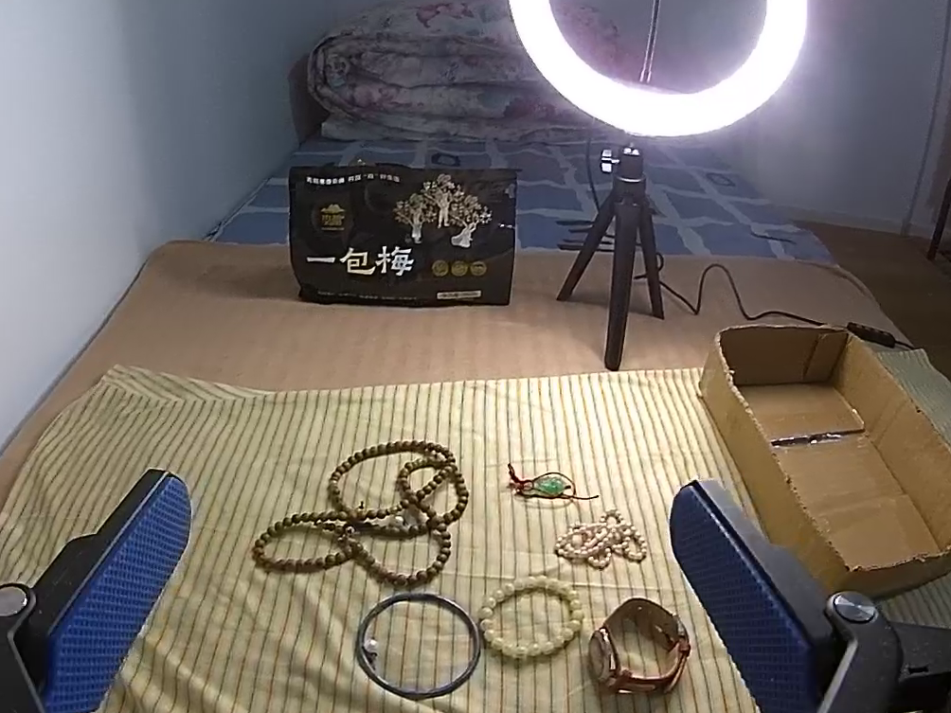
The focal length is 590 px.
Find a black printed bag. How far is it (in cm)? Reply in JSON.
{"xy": [404, 247], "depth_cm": 59.6}
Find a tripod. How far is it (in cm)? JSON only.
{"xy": [623, 245], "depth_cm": 51.5}
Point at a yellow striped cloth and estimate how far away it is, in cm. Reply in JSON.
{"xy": [234, 711], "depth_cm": 25.0}
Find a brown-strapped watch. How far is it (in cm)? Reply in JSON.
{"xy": [641, 656], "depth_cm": 27.8}
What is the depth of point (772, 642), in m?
0.063
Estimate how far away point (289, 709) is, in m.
0.258
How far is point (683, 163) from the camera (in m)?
1.177
